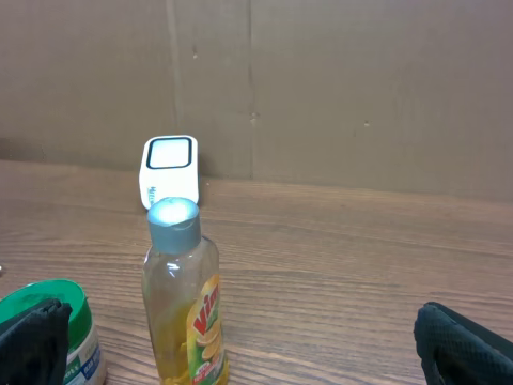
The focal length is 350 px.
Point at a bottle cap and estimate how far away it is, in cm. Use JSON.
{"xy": [173, 218], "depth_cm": 20.3}
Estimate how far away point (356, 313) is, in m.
0.347
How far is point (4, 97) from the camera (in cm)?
75.5
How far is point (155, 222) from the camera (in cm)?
20.2
